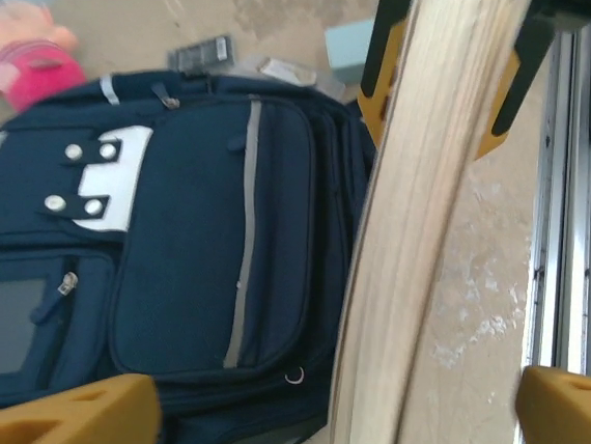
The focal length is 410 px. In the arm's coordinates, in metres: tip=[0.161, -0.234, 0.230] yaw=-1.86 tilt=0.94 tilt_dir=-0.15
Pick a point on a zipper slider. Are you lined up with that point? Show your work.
Zipper slider: at (52, 301)
Where the gripper would land if it went straight down: (392, 429)
Offset right in the picture ~ -0.246 m
Offset up in the picture ~ 0.084 m
Picture right, in the arm's axes = (cos(yaw), sin(yaw)) = (cos(-1.86), sin(-1.86)) = (-0.285, -0.958)
Picture up, in the arm's axes = (-sin(yaw), cos(yaw)) = (0.958, -0.285)
Move = offset right * picture right + offset up * picture up = -0.246 * (-0.285, -0.958) + 0.084 * (0.958, -0.285) = (0.151, 0.212) m
Goal = tip + move = (0.161, -0.234) + (0.151, 0.212) = (0.312, -0.022) m
Distance to move = sqrt(0.151**2 + 0.212**2) = 0.260 m
Lined up (within 0.02 m)? 0.260 >= 0.02, so no
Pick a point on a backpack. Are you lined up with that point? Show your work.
Backpack: at (180, 213)
Where the gripper would land if it went straight down: (392, 429)
Offset right in the picture ~ -0.147 m
Offset up in the picture ~ 0.146 m
Picture right, in the arm's axes = (cos(yaw), sin(yaw)) = (cos(-1.86), sin(-1.86)) = (-0.285, -0.958)
Picture up, in the arm's axes = (-sin(yaw), cos(yaw)) = (0.958, -0.285)
Move = offset right * picture right + offset up * picture up = -0.147 * (-0.285, -0.958) + 0.146 * (0.958, -0.285) = (0.182, 0.099) m
Goal = tip + move = (0.161, -0.234) + (0.182, 0.099) = (0.343, -0.135) m
Distance to move = sqrt(0.182**2 + 0.099**2) = 0.207 m
Lined up (within 0.02 m)? 0.207 >= 0.02, so no
